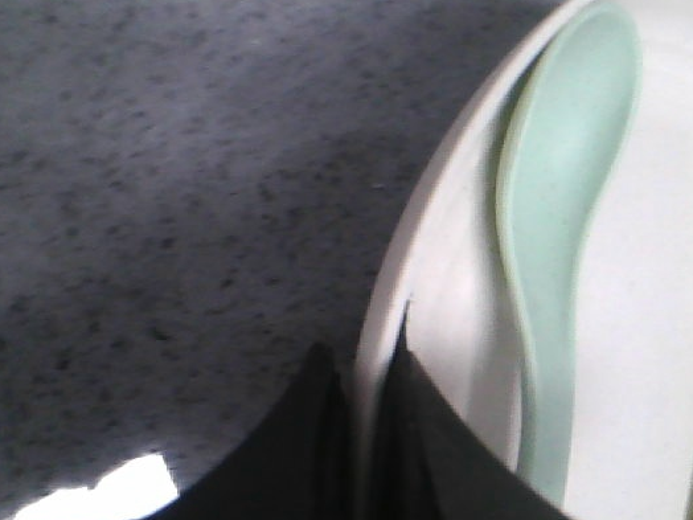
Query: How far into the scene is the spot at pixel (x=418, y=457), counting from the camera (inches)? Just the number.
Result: 3.3
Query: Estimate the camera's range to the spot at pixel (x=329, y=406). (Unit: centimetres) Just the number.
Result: 10.4
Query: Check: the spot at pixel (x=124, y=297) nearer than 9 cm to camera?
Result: no
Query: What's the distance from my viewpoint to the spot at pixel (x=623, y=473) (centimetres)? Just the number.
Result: 18.5
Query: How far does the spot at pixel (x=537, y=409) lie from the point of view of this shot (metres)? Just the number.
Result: 0.164
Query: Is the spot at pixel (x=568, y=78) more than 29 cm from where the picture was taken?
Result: no
